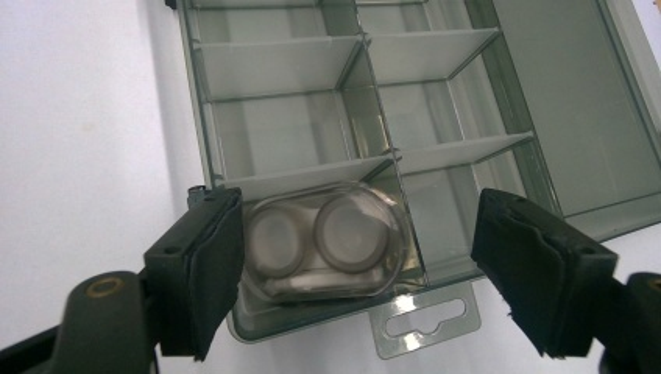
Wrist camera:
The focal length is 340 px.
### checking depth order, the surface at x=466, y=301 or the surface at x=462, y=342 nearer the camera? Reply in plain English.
The surface at x=466, y=301 is closest.

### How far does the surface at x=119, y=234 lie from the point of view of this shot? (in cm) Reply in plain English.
About 13.5 centimetres.

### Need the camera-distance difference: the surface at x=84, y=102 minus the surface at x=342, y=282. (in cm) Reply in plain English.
Just about 3.3 centimetres.

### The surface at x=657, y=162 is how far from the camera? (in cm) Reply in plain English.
20.2 centimetres, roughly.

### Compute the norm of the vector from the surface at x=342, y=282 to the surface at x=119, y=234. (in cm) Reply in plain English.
It's about 9.3 centimetres.

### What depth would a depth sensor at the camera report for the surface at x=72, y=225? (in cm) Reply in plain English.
I'd say 13.2 centimetres.

